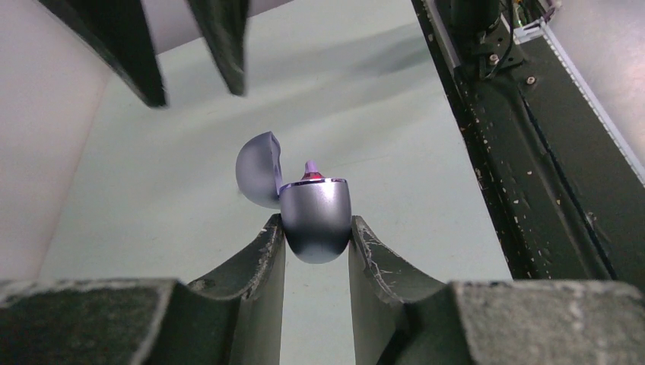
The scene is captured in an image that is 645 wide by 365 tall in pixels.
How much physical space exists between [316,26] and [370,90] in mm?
209

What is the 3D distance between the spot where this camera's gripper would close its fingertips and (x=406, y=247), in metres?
0.248

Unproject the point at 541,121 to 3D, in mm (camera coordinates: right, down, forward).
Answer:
(256, -73, 383)

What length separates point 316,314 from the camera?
112mm

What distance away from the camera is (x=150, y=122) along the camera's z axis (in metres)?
0.645

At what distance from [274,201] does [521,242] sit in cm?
31.1

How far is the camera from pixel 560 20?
44.0 cm

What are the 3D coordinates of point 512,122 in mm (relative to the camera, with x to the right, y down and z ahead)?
(228, -73, 395)

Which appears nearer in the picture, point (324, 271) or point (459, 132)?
point (324, 271)

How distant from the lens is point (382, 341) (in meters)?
0.030

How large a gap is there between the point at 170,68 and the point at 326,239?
742mm

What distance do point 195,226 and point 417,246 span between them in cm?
32.0

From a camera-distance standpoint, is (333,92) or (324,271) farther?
(333,92)

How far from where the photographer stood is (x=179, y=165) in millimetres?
559

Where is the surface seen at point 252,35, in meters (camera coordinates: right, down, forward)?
(-0.149, -0.303, 0.669)

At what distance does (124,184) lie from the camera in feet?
1.916

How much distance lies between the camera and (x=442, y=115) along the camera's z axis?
1.432ft

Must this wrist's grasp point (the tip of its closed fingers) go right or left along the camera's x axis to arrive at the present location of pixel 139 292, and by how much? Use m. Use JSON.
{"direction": "left", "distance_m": 0.017}

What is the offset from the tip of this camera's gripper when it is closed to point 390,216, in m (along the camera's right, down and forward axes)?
(0.081, 0.021, 0.245)

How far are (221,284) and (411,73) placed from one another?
0.478 metres

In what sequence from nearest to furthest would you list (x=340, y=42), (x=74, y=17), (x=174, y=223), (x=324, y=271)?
(x=324, y=271) < (x=74, y=17) < (x=174, y=223) < (x=340, y=42)

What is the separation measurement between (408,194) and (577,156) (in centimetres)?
18.4

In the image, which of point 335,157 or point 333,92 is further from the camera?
point 333,92

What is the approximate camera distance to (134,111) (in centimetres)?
68.4

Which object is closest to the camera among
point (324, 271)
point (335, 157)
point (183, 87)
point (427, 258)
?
point (324, 271)

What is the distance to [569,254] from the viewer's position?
1.033 ft

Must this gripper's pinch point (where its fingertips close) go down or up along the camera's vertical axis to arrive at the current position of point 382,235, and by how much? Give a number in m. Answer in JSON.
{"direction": "down", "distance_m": 0.043}
